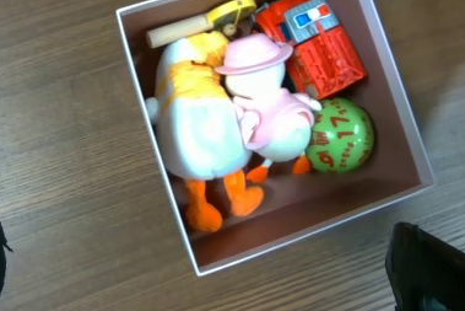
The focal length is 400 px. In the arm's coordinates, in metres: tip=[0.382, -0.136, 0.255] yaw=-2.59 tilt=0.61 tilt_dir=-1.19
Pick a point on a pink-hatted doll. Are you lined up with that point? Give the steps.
Pink-hatted doll: at (265, 100)
Going straight down, the gripper lands at: (166, 187)
Error right in the picture: about 0.078 m
Error up in the picture: about 0.065 m
Picture right, in the arm's axes = (cos(yaw), sin(yaw)) = (cos(-2.59), sin(-2.59)) = (-0.852, -0.524)
Picture up, in the arm's axes = (-sin(yaw), cos(yaw)) = (0.524, -0.852)
Move = error right * picture right + error up * picture up = 0.078 * (-0.852, -0.524) + 0.065 * (0.524, -0.852) = (-0.032, -0.096) m
Goal = tip + move = (0.382, -0.136) + (-0.032, -0.096) = (0.350, -0.232) m
Length of the move = sqrt((-0.032)^2 + (-0.096)^2) = 0.101 m
Lined up (within 0.02 m)? 0.101 >= 0.02, so no
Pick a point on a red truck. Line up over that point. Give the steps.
Red truck: at (320, 44)
Going straight down, the gripper lands at: (166, 187)
Error right in the picture: about 0.121 m
Error up in the picture: about 0.110 m
Picture right, in the arm's axes = (cos(yaw), sin(yaw)) = (cos(-2.59), sin(-2.59)) = (-0.852, -0.524)
Picture up, in the arm's axes = (-sin(yaw), cos(yaw)) = (0.524, -0.852)
Move = error right * picture right + error up * picture up = 0.121 * (-0.852, -0.524) + 0.110 * (0.524, -0.852) = (-0.045, -0.157) m
Goal = tip + move = (0.382, -0.136) + (-0.045, -0.157) = (0.337, -0.293) m
Length of the move = sqrt((-0.045)^2 + (-0.157)^2) = 0.163 m
Lined up before the move (within 0.02 m)? 0.163 >= 0.02, so no
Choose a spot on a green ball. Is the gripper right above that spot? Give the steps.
Green ball: at (338, 134)
Going straight down, the gripper lands at: (166, 187)
Error right in the picture: about 0.137 m
Error up in the picture: about 0.039 m
Picture right, in the arm's axes = (cos(yaw), sin(yaw)) = (cos(-2.59), sin(-2.59)) = (-0.852, -0.524)
Picture up, in the arm's axes = (-sin(yaw), cos(yaw)) = (0.524, -0.852)
Move = error right * picture right + error up * picture up = 0.137 * (-0.852, -0.524) + 0.039 * (0.524, -0.852) = (-0.096, -0.105) m
Goal = tip + move = (0.382, -0.136) + (-0.096, -0.105) = (0.286, -0.241) m
Length of the move = sqrt((-0.096)^2 + (-0.105)^2) = 0.142 m
Lined up (within 0.02 m)? 0.142 >= 0.02, so no
